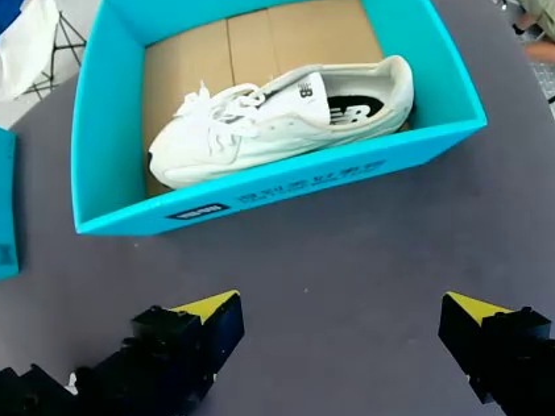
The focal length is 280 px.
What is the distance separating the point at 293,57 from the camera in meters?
0.335

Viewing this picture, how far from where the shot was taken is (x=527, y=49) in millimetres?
797

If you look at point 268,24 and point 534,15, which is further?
point 534,15

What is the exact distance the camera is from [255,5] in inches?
13.23

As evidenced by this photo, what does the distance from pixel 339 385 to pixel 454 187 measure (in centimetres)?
30.1

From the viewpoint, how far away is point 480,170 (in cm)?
30.0

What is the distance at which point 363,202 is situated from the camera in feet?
1.037

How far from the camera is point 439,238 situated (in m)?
0.301

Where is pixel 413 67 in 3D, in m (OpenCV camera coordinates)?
(0.146, -0.161, 0.257)

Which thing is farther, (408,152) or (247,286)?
(247,286)

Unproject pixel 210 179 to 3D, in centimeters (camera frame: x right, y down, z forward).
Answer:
(-6.8, -2.7, 27.0)

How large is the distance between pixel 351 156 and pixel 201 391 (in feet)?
0.548

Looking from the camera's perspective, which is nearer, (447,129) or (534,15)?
(447,129)

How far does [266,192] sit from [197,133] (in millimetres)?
91

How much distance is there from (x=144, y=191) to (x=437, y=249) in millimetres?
384

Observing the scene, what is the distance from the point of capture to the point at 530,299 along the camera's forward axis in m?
0.272

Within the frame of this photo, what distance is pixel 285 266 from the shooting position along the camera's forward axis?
32.1cm
